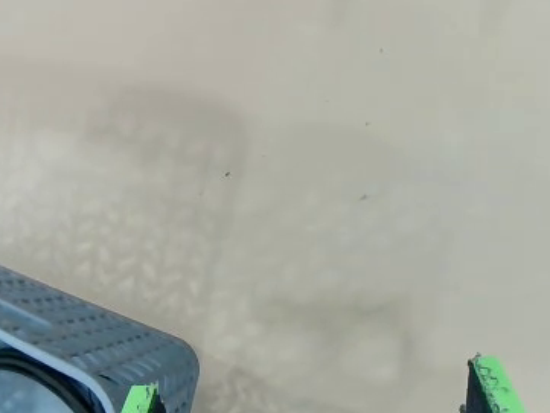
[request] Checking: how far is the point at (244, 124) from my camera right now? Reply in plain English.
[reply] Somewhere near 33.5 cm.
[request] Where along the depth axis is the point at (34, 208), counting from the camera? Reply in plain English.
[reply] Its depth is about 36.3 cm.
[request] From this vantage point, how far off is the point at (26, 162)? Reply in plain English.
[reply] Depth: 36.7 cm.
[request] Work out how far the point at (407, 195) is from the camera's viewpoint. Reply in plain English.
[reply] Looks like 31.3 cm.
